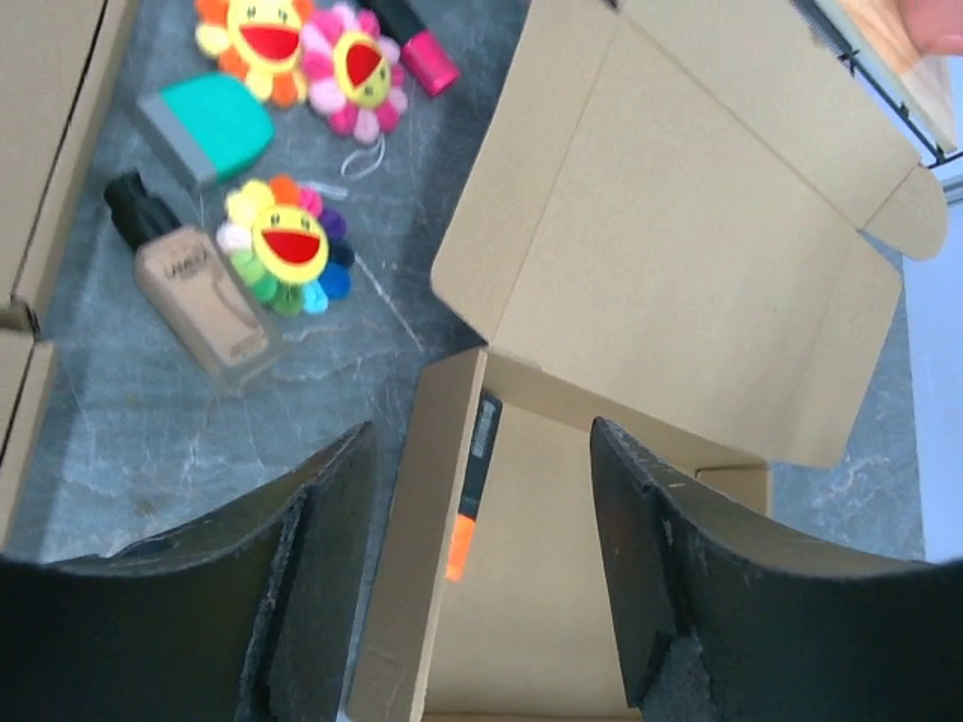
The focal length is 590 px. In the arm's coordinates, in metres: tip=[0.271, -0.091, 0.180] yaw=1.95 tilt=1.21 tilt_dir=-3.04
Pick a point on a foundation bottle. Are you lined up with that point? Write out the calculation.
Foundation bottle: pixel (182, 271)
Going straight down, the gripper lands at: (283, 469)
Offset right in the image ≈ -0.058 m
Offset up in the image ≈ 0.078 m
Image right, in the arm's axes = (cos(yaw), sin(yaw)) = (cos(1.95), sin(1.95)) = (-0.370, 0.929)
Image up, in the arm's axes = (-sin(yaw), cos(yaw)) = (-0.929, -0.370)
Move = offset right × image right + offset up × image up = -0.058 × (-0.370, 0.929) + 0.078 × (-0.929, -0.370) = (-0.051, -0.083) m
Target = tip + move = (0.271, -0.091) + (-0.051, -0.083) = (0.220, -0.174) m
Length of the move = √((-0.051)² + (-0.083)²) = 0.097 m
Lined up (within 0.02 m)? 0.097 ≥ 0.02, so no
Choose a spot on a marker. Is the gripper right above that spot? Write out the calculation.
Marker: pixel (489, 406)
Going straight down, the gripper lands at: (283, 469)
Offset right in the image ≈ 0.113 m
Offset up in the image ≈ 0.040 m
Image right, in the arm's axes = (cos(yaw), sin(yaw)) = (cos(1.95), sin(1.95)) = (-0.370, 0.929)
Image up, in the arm's axes = (-sin(yaw), cos(yaw)) = (-0.929, -0.370)
Move = offset right × image right + offset up × image up = 0.113 × (-0.370, 0.929) + 0.040 × (-0.929, -0.370) = (-0.079, 0.090) m
Target = tip + move = (0.271, -0.091) + (-0.079, 0.090) = (0.192, -0.001) m
Length of the move = √((-0.079)² + 0.090²) = 0.120 m
Lined up (within 0.02 m)? 0.120 ≥ 0.02, so no
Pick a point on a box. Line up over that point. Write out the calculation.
Box: pixel (656, 259)
Going straight down, the gripper lands at: (283, 469)
Offset right in the image ≈ 0.177 m
Offset up in the image ≈ 0.121 m
Image right, in the arm's axes = (cos(yaw), sin(yaw)) = (cos(1.95), sin(1.95)) = (-0.370, 0.929)
Image up, in the arm's axes = (-sin(yaw), cos(yaw)) = (-0.929, -0.370)
Move = offset right × image right + offset up × image up = 0.177 × (-0.370, 0.929) + 0.121 × (-0.929, -0.370) = (-0.178, 0.120) m
Target = tip + move = (0.271, -0.091) + (-0.178, 0.120) = (0.093, 0.029) m
Length of the move = √((-0.178)² + 0.120²) = 0.215 m
Lined up before the move (within 0.02 m)? 0.215 ≥ 0.02, so no
